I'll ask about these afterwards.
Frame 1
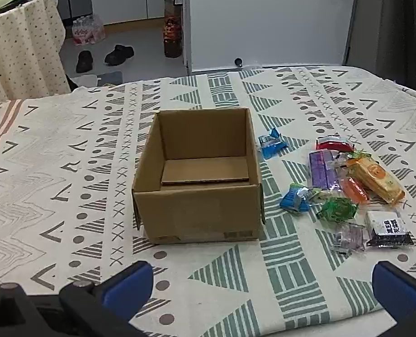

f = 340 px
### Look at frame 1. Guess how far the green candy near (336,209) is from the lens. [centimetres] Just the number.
43.3

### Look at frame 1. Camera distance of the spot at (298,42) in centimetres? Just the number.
178.3

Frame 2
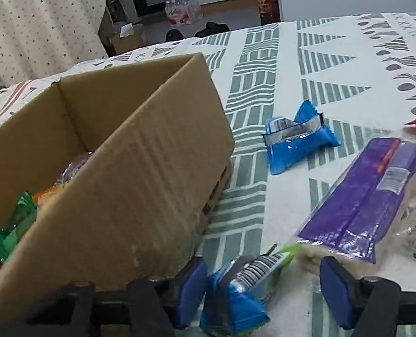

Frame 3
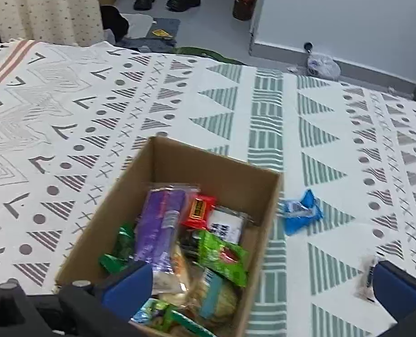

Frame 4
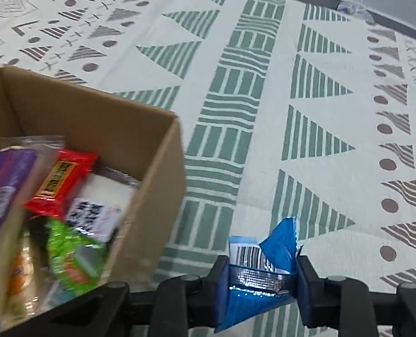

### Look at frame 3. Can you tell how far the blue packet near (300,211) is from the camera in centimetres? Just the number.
40.4

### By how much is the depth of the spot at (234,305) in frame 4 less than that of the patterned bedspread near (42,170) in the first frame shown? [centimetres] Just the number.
47.3

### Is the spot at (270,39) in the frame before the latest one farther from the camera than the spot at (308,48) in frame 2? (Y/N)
Y

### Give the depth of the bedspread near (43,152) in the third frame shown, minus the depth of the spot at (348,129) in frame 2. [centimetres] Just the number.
21.3

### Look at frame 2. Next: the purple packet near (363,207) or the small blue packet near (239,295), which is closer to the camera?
small blue packet

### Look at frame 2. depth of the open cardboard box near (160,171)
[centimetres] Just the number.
16.1

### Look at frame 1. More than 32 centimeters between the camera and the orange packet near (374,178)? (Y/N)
Y

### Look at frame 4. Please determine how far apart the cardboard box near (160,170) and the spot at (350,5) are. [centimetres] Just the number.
136.6

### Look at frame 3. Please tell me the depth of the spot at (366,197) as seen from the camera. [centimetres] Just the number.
45.2

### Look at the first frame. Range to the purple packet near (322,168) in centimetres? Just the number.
52.1

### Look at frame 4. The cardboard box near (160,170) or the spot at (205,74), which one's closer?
cardboard box near (160,170)

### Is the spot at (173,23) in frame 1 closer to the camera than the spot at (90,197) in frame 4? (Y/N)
N

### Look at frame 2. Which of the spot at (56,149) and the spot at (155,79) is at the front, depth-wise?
spot at (155,79)

